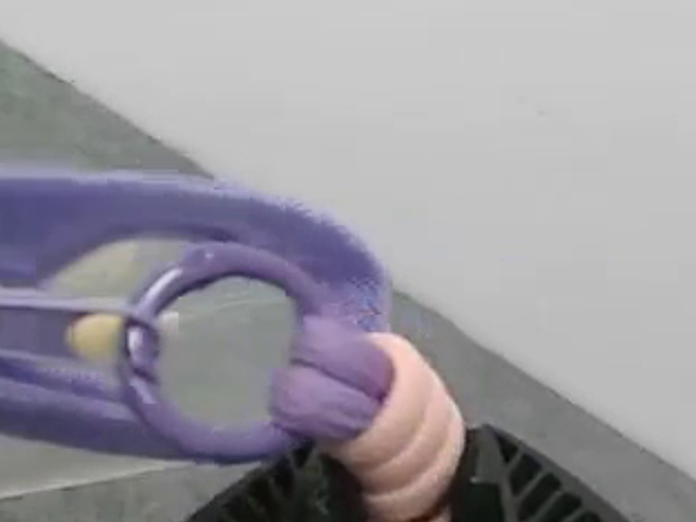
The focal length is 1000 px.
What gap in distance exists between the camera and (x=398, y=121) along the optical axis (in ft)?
1.71

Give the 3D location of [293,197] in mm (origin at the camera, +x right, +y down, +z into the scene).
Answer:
(-29, -34, 550)

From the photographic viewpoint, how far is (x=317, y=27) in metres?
0.50

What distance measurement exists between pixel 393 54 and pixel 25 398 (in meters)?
0.41

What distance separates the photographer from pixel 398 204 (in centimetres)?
54.4

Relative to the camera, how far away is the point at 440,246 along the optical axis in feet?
1.82

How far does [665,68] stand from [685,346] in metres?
0.17

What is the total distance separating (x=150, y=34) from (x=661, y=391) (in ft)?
1.14

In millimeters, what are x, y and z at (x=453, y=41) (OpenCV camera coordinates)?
(52, -109, 495)

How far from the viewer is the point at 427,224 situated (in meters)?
0.55

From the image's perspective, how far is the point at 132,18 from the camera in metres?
0.51

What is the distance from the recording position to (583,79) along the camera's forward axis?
1.621ft

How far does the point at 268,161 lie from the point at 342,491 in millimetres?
435

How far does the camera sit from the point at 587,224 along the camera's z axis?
0.54 m

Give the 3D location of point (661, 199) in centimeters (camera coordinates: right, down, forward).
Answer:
(16.7, -3.3, 52.2)

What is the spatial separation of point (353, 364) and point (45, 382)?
0.04 m

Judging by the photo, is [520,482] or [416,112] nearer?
[520,482]

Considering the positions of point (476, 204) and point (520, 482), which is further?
point (476, 204)

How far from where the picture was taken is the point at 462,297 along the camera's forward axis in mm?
568

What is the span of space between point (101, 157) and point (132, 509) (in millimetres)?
201
